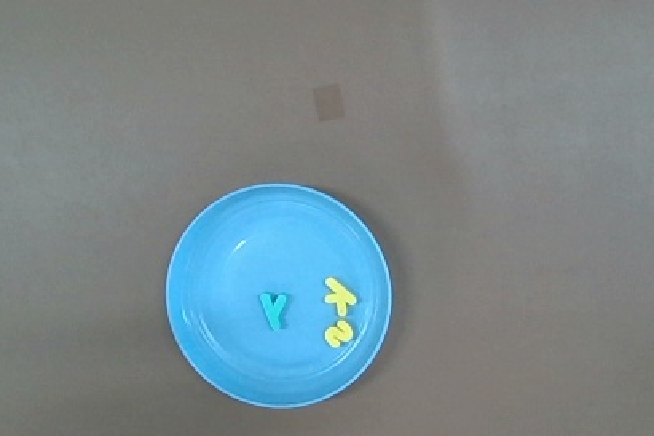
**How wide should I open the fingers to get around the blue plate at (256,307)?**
0.20 metres

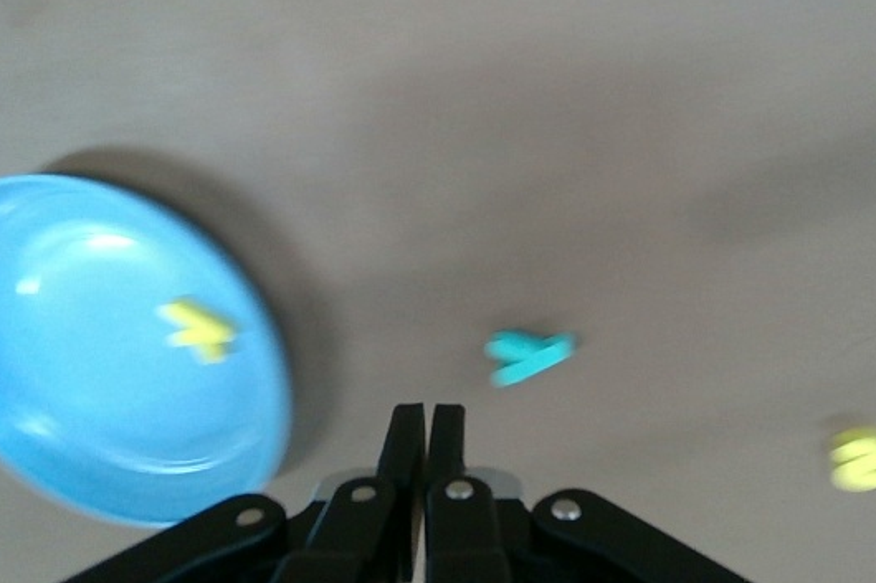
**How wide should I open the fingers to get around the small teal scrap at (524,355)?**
0.02 metres

